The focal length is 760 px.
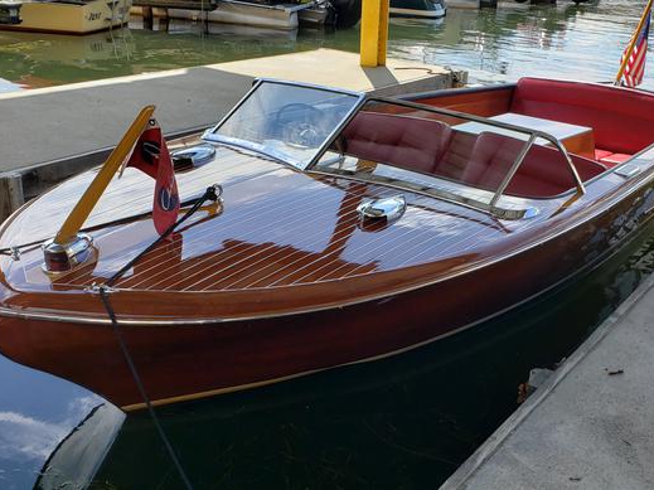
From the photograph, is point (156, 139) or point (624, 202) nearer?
point (156, 139)

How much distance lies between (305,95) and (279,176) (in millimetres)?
754

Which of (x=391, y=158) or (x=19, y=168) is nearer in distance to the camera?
(x=391, y=158)

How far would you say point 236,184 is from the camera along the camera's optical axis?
4.25m

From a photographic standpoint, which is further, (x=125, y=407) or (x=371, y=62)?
(x=371, y=62)

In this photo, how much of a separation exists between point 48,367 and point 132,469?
635 mm

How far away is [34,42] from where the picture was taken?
16.1 metres

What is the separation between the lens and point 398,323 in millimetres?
3620

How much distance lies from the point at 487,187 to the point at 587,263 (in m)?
1.08

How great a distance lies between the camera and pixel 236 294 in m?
3.23

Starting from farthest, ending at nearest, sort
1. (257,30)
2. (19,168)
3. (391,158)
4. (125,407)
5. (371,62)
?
(257,30) > (371,62) > (19,168) > (391,158) > (125,407)

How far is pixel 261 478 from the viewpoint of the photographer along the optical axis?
346 centimetres

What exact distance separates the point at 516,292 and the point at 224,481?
6.06 feet

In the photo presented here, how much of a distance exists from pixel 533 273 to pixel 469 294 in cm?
57

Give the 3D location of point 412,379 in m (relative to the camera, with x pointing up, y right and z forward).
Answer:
(-0.74, 0.47, 4.12)

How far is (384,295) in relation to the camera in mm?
3443

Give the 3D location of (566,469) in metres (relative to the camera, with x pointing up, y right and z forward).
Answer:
(-0.78, 0.84, 2.61)

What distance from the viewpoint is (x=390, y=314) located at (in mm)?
3549

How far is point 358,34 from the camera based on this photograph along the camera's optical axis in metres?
21.3

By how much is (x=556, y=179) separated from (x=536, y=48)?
50.5ft

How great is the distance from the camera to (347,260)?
3.56 meters

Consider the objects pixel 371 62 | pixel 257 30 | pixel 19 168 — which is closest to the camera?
pixel 19 168

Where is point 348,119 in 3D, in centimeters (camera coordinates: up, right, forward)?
(77, 13, 463)
